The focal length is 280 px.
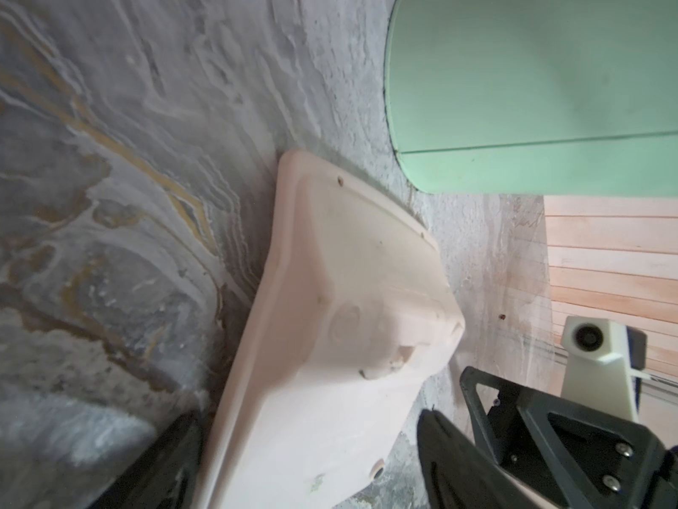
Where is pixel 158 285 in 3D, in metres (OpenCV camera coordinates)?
(-0.051, 0.008, 0.075)

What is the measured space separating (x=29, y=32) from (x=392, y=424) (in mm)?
159

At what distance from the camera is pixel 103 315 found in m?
0.066

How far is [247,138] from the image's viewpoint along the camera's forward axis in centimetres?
8.8

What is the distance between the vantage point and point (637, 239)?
437 millimetres

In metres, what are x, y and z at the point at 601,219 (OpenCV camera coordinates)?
(0.354, -0.044, 0.431)

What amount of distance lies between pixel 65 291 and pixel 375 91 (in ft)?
0.417

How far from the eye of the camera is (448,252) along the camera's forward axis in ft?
0.682

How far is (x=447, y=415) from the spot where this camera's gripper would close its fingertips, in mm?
227

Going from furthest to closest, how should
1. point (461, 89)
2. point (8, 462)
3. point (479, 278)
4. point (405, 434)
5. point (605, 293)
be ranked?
1. point (605, 293)
2. point (479, 278)
3. point (405, 434)
4. point (461, 89)
5. point (8, 462)

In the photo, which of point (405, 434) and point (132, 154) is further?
point (405, 434)

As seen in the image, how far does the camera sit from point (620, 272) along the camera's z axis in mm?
506

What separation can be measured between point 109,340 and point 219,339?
1.23 inches

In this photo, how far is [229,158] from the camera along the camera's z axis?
3.31 inches

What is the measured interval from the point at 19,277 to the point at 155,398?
4.6 centimetres

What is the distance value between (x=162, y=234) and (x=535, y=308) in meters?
0.535

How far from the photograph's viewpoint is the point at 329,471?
0.105 meters

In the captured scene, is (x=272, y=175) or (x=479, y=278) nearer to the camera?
(x=272, y=175)

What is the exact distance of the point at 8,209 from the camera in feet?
0.169

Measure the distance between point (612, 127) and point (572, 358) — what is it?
215 mm

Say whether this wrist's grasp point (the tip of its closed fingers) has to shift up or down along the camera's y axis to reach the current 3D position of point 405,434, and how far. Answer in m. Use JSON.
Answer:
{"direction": "down", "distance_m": 0.071}

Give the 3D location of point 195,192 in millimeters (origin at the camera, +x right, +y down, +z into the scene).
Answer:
(-42, -17, 78)

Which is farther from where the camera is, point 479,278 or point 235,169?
point 479,278

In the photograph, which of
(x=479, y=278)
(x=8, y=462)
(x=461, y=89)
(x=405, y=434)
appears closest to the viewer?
(x=8, y=462)

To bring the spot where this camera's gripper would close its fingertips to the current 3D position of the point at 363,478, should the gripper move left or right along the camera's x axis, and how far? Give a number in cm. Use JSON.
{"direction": "right", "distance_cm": 2.1}

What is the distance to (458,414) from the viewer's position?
0.972ft

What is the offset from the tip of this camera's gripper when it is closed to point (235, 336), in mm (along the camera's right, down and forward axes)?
(-26, -26, 2)
